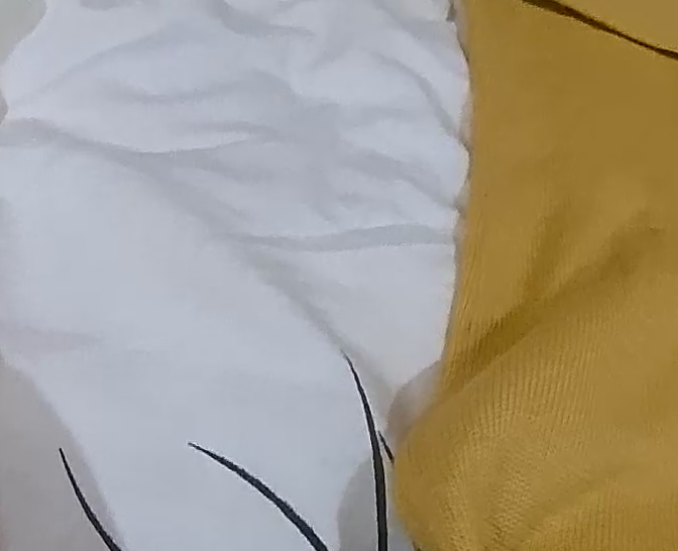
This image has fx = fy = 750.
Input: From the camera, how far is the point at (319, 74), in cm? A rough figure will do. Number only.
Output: 24
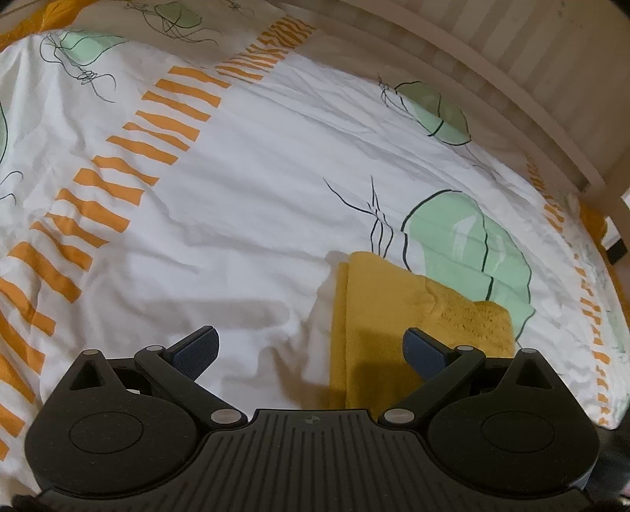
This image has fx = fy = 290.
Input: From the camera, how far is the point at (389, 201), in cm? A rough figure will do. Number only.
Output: 34
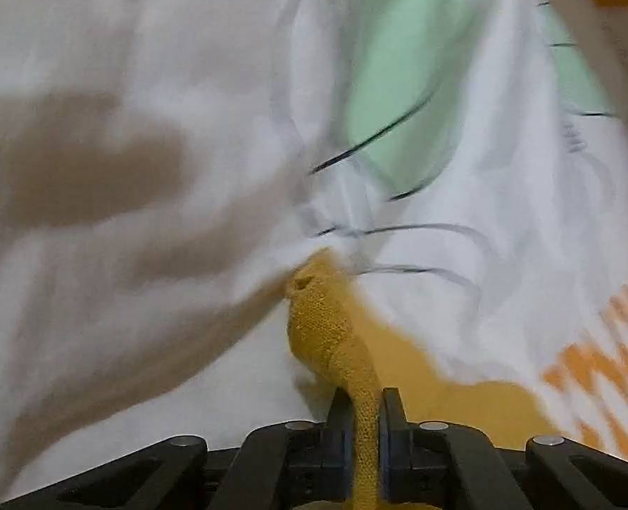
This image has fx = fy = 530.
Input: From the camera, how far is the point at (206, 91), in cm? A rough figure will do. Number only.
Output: 13
